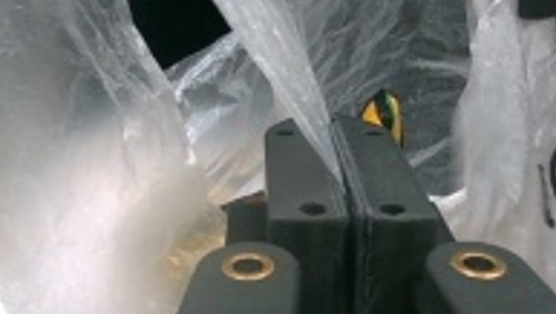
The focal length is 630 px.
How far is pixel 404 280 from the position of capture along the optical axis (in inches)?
3.29

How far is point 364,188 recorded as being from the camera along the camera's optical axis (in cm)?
9.2

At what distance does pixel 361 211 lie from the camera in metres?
0.087

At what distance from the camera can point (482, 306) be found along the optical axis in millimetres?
67

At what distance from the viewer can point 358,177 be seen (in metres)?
0.096

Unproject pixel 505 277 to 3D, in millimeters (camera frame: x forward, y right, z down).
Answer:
(74, 27, 14)

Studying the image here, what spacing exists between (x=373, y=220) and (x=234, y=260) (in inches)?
0.75

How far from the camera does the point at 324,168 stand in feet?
0.329

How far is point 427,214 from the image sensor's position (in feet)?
0.275

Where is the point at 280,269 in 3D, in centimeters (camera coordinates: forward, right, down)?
(7.5, 0.0, 1.4)

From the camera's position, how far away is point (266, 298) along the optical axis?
7.0cm

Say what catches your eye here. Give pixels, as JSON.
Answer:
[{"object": "handle", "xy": [38, 59]}]
